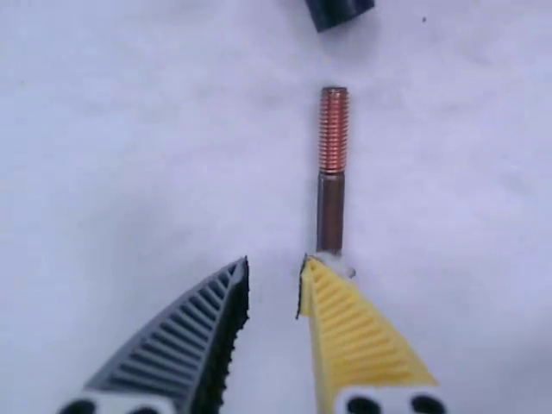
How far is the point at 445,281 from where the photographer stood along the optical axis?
169mm

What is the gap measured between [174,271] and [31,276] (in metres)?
0.10

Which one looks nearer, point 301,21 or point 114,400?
point 114,400

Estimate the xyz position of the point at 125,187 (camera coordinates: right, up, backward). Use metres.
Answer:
(-0.077, 0.010, -0.197)

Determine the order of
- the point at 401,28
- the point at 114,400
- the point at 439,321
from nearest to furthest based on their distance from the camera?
the point at 114,400
the point at 401,28
the point at 439,321

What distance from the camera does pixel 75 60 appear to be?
17.5 cm

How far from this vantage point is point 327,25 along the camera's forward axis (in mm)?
129

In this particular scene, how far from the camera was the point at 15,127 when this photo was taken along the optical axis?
19.6cm

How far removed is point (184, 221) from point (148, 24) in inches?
3.56

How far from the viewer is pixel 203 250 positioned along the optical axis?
0.667 feet

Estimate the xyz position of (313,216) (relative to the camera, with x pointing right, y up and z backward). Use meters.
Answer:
(0.016, -0.004, -0.178)

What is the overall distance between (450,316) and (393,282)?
2.9cm

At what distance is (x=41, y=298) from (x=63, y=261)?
1.49 inches

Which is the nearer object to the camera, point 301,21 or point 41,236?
point 301,21

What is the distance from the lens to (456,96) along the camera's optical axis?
0.14 meters

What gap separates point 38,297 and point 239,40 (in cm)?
20.4

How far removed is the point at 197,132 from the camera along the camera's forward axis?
0.18 meters

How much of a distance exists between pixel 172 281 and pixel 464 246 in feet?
0.48

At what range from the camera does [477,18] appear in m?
0.13

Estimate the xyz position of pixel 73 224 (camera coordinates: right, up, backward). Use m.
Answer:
(-0.112, -0.009, -0.214)

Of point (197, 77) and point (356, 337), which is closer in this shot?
point (356, 337)

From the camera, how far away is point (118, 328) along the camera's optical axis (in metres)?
0.24

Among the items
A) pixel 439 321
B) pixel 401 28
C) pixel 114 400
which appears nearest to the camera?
pixel 114 400
